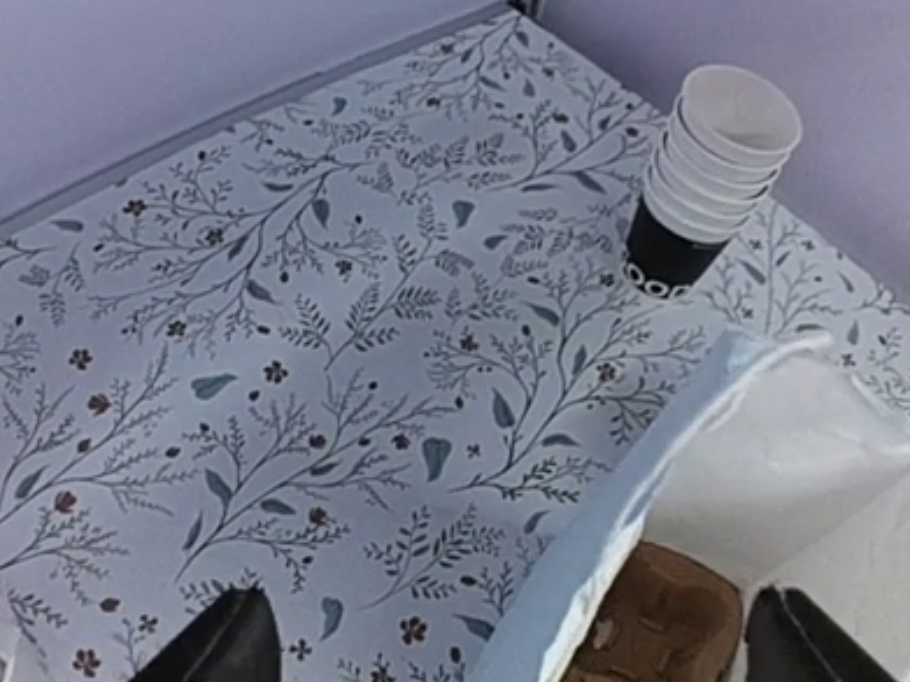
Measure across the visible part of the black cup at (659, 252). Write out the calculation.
Physical span ≈ 6.4 cm
Edges: (630, 237), (701, 275)
Span in pixels = √((701 - 630)² + (275 - 237)²) = 81 px
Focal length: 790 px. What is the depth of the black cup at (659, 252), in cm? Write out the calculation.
Depth = focal length × physical span / span in pixels = 790 × 6.4 / 81 = 62.4 cm
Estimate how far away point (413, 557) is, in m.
0.46
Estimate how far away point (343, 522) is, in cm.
46.9
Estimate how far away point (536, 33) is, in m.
0.87
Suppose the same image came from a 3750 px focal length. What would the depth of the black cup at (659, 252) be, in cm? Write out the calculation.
Depth = focal length × physical span / span in pixels = 3750 × 6.4 / 81 = 296.3 cm
